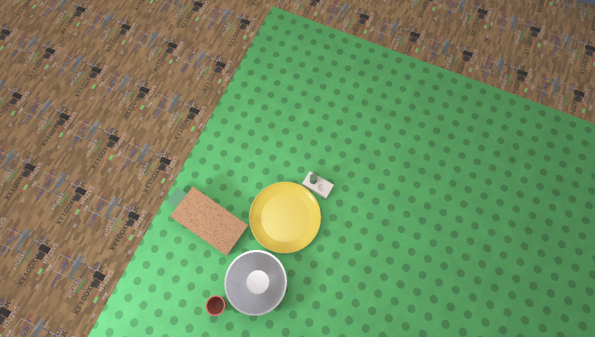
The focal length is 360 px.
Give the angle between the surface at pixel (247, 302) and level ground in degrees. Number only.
46
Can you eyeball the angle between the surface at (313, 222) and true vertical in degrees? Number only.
67
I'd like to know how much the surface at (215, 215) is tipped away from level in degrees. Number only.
12
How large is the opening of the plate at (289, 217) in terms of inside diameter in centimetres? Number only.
19.2
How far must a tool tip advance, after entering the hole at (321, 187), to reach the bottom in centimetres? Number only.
0.6
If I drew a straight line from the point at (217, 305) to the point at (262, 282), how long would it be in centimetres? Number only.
12.8
